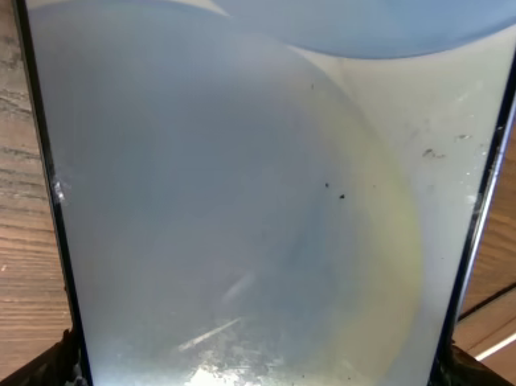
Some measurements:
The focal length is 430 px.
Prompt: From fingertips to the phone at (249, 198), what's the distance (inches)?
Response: The fingertips are 1.6 inches from the phone at (249, 198).

